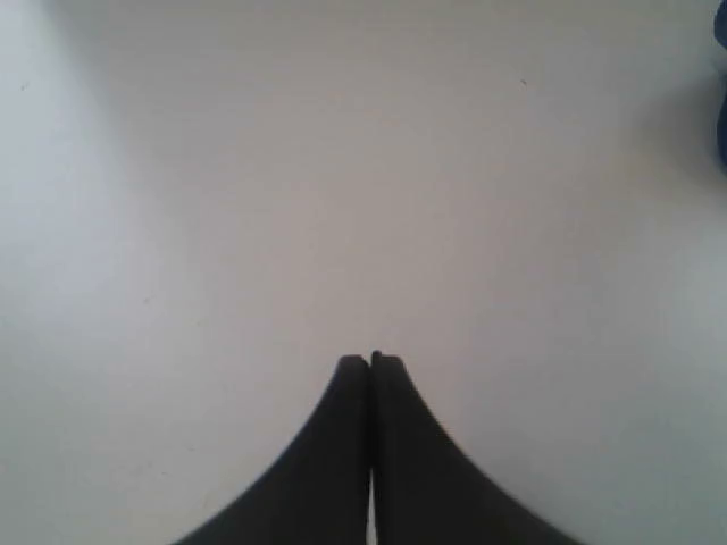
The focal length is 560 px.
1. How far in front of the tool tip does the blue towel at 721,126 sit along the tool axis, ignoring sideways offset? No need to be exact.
24 cm.
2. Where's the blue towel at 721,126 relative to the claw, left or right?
I'd say right.
